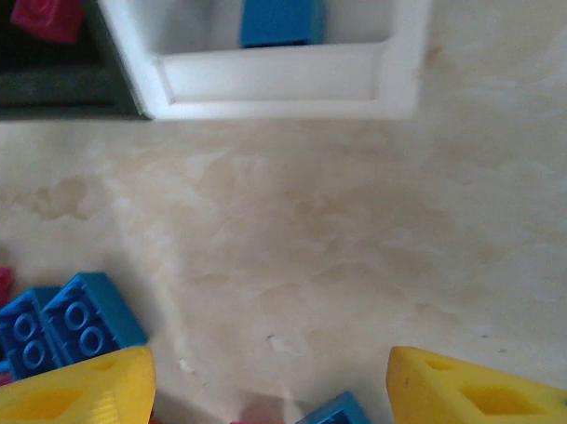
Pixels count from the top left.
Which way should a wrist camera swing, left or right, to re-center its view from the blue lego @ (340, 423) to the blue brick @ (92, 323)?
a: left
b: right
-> a: left
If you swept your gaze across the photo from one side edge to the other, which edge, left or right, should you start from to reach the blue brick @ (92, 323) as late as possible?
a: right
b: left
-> a: right
